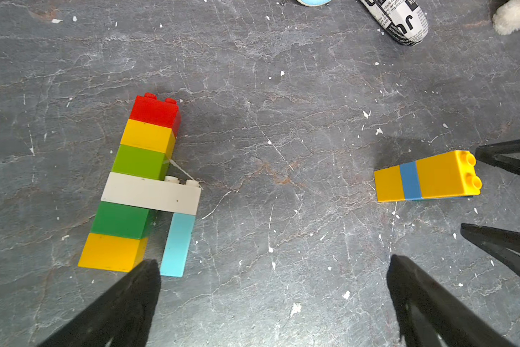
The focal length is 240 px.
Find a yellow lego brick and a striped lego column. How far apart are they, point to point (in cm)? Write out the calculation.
Yellow lego brick: at (109, 253), depth ≈ 15.8 cm
Striped lego column: at (440, 176), depth ≈ 19.2 cm
Gap across the image ≈ 24.5 cm
Depth gap = 19.2 - 15.8 = 3.4 cm
Straight-line distance = √(gap across the image² + depth gap²) = √(24.5² + 3.4²) = 24.7 cm
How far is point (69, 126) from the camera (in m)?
0.20
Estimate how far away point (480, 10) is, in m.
0.43
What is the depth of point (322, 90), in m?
0.28
